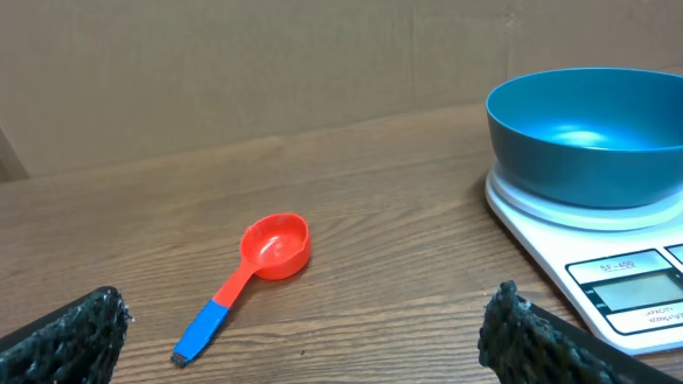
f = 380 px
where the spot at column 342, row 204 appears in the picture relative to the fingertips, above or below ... above
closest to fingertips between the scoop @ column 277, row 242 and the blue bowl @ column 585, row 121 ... the scoop
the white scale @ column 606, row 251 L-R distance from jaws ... 21.6 cm right
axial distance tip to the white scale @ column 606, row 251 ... 15.1 cm
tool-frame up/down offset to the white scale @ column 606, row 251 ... 9.8 cm down
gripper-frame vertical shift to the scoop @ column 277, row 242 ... 14.0 cm down
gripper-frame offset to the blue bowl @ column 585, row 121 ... 27.1 cm right, 4.4 cm down, 28.6 cm forward
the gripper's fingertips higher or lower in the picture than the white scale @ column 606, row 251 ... lower
